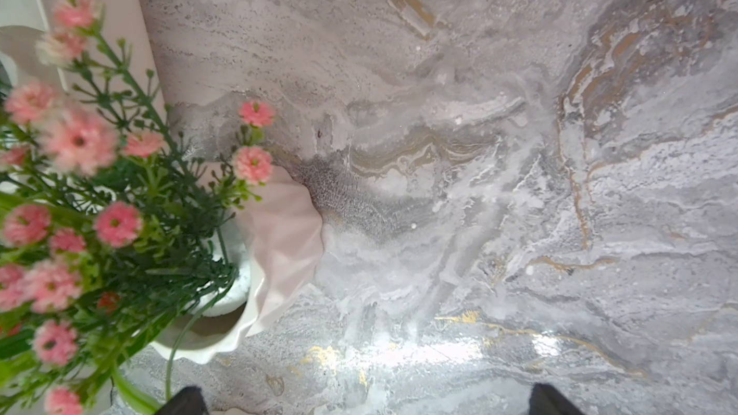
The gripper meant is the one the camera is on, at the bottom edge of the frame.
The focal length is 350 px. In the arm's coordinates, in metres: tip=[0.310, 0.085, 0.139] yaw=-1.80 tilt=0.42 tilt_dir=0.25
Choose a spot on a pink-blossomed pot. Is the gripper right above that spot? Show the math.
Pink-blossomed pot: at (272, 237)
Going straight down, the gripper lands at: (405, 274)
Offset right in the image: about -0.056 m
Offset up in the image: about 0.030 m
Image right, in the arm's axes = (cos(yaw), sin(yaw)) = (cos(-1.80), sin(-1.80)) = (-0.227, -0.974)
Image up, in the arm's axes = (-sin(yaw), cos(yaw)) = (0.974, -0.227)
Move = offset right * image right + offset up * image up = -0.056 * (-0.227, -0.974) + 0.030 * (0.974, -0.227) = (0.042, 0.048) m
Target = tip + move = (0.310, 0.085) + (0.042, 0.048) = (0.352, 0.133) m
Length of the move = sqrt(0.042^2 + 0.048^2) = 0.064 m
Lined up (within 0.02 m)? 0.064 >= 0.02, so no
